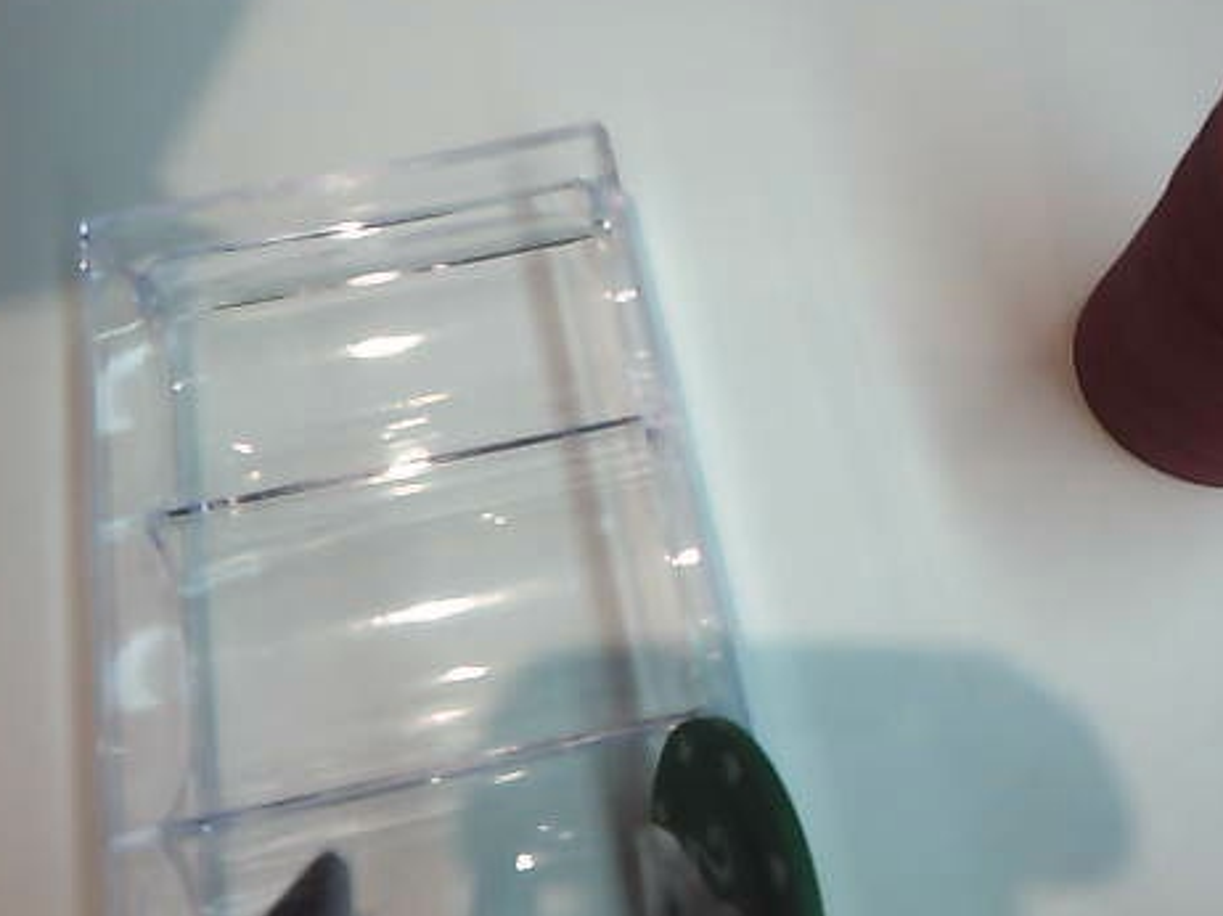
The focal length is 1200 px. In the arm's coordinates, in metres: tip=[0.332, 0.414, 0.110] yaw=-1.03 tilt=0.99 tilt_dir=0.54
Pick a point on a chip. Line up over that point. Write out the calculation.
Chip: at (739, 861)
Spot straight below the gripper: (546, 887)
Gap right in the image: about 0.023 m
Gap up in the image: about 0.003 m
Image right, in the arm's axes = (cos(yaw), sin(yaw)) = (cos(-1.03), sin(-1.03)) = (0.515, -0.857)
Image up, in the arm's axes = (-sin(yaw), cos(yaw)) = (0.857, 0.515)
Move = gap right * image right + gap up * image up = 0.023 * (0.515, -0.857) + 0.003 * (0.857, 0.515) = (0.014, -0.018) m
Target = tip + move = (0.332, 0.414) + (0.014, -0.018) = (0.346, 0.396) m
Distance to move = sqrt(0.014^2 + (-0.018)^2) = 0.023 m
Already lined up (within 0.02 m)? 0.023 >= 0.02, so no
